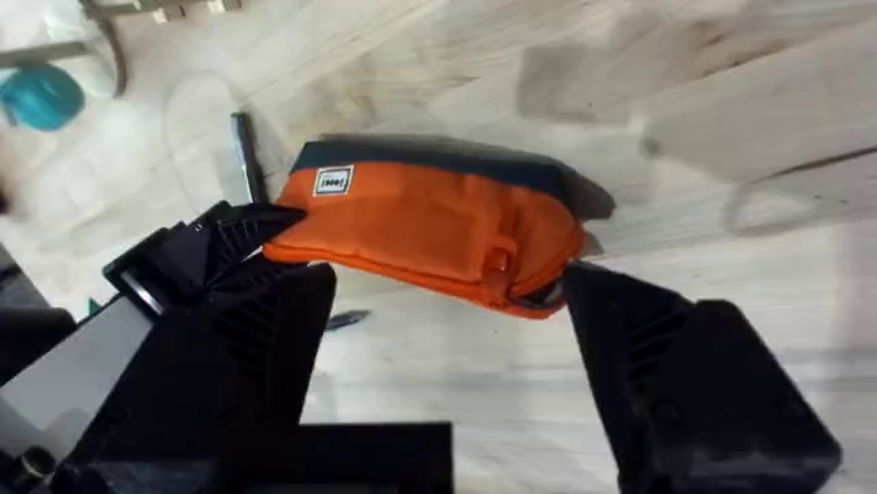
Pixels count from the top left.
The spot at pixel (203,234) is 4.3 inches above the table.
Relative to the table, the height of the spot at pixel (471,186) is 1.6 inches.
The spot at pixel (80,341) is 7.4 inches above the table.
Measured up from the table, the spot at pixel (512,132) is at 0.0 inches.
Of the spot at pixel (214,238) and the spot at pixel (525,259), the spot at pixel (214,238) is higher.
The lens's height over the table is 11.1 inches.
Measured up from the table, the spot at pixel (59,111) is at 2.5 inches.
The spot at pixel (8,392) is 9.1 inches above the table.
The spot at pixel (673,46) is 0.0 inches above the table.
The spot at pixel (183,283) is 5.0 inches above the table.
